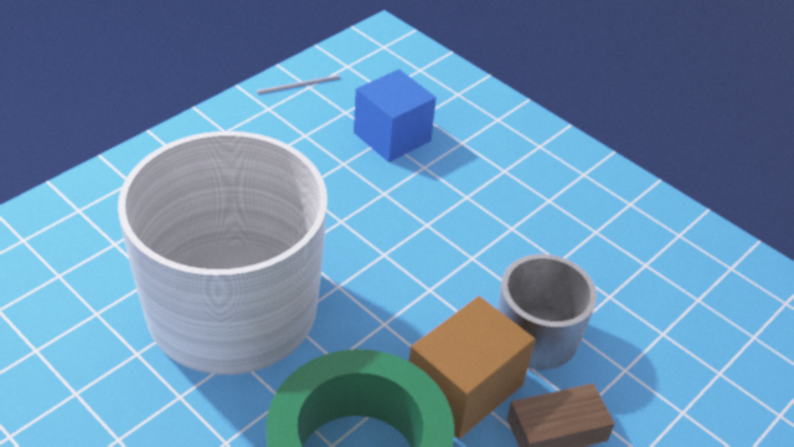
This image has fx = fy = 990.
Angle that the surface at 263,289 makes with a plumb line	2°
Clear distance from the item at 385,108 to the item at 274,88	6.6 centimetres
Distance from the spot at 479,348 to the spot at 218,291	16.9 centimetres
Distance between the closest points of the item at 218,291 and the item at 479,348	7.8 centimetres
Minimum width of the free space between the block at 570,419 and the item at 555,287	2.9 centimetres
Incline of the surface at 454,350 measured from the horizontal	0°
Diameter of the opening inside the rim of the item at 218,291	12.4 centimetres
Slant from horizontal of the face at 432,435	0°
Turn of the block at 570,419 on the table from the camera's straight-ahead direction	69°
